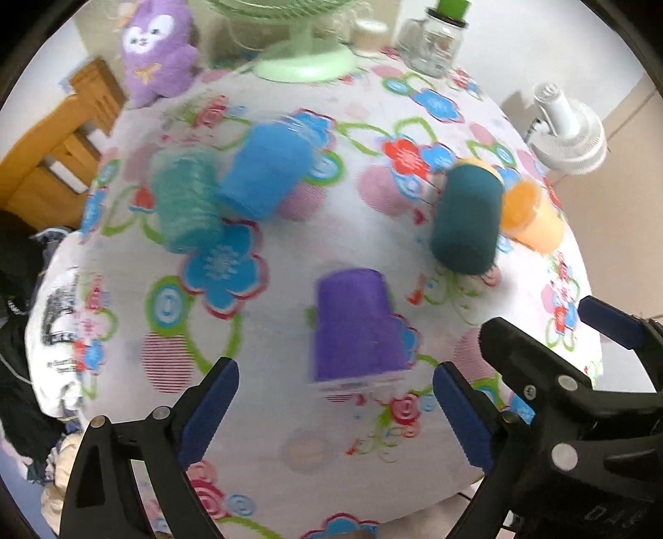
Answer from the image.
What distance separates the surface at [231, 256] from the camera?

About 22 cm

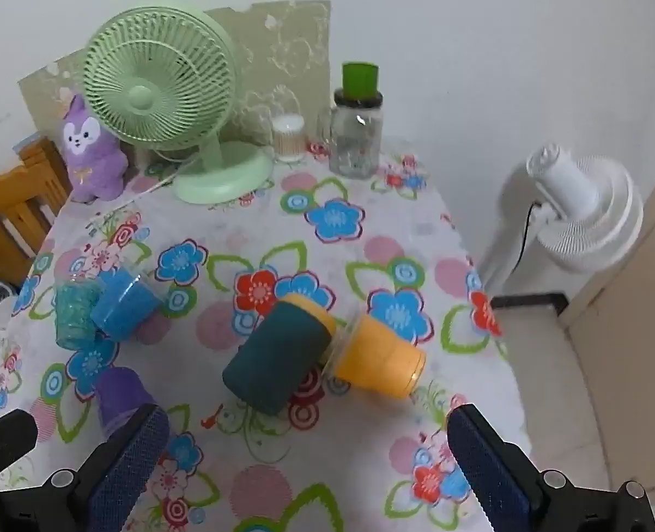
What distance separates the surface at [129, 482] from the camera?

About 7 cm

